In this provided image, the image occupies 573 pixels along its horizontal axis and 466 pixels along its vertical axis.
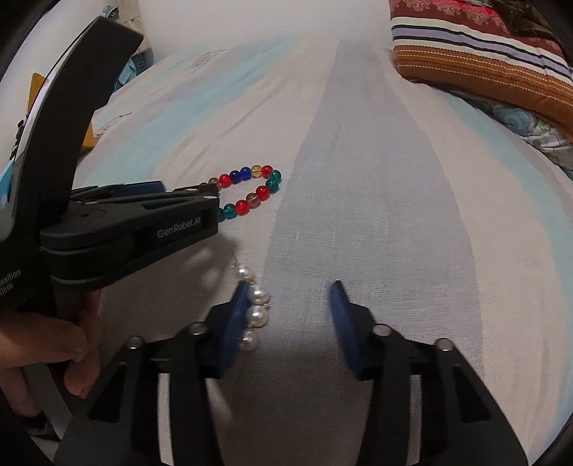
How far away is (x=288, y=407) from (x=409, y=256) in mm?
109

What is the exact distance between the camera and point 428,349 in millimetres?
66

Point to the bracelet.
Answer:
(251, 190)

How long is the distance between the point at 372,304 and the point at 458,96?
685mm

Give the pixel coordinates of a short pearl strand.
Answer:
[258, 315]

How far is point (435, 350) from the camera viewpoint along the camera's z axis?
61 mm

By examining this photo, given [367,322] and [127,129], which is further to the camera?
[127,129]

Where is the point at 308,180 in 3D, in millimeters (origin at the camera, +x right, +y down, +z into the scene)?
(12, -41, 167)

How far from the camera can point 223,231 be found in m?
0.141

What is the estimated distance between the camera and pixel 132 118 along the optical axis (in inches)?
13.78

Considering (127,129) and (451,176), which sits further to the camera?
(127,129)

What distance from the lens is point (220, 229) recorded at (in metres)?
0.143

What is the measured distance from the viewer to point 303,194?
0.158 metres

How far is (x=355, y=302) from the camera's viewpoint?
11.1 centimetres

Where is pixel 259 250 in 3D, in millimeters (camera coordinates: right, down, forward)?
(-20, 10, 132)

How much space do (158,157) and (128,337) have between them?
197 mm

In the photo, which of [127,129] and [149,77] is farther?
[149,77]

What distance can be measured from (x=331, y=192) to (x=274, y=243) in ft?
0.192

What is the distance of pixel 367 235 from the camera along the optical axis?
0.134m
